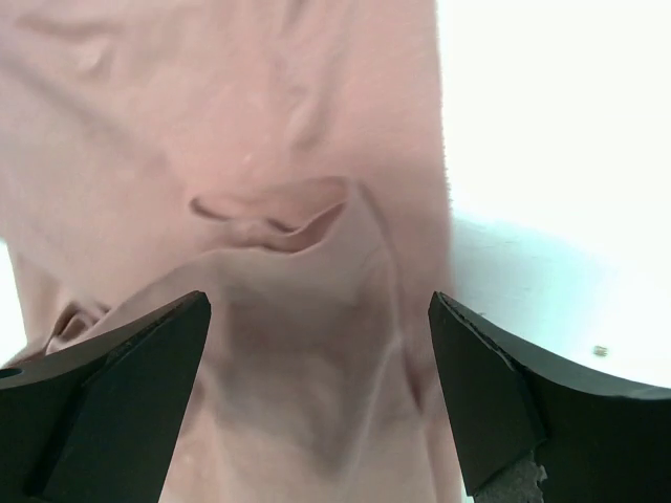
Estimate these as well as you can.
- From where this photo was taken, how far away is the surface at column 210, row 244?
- About 18.8 centimeters.
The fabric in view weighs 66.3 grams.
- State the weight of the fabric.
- The fabric weighs 66.3 grams.
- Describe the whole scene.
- A dusty pink piece of fabric lies rumpled on a white surface, with a raised fold near the middle. Two black gripper fingers reach in from the lower left and lower right, on either side of part of the fabric.
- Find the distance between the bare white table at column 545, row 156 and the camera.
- About 17.2 centimeters.
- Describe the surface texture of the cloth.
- The cloth is soft and matte, with wrinkles and raised folds.
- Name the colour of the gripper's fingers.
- Black
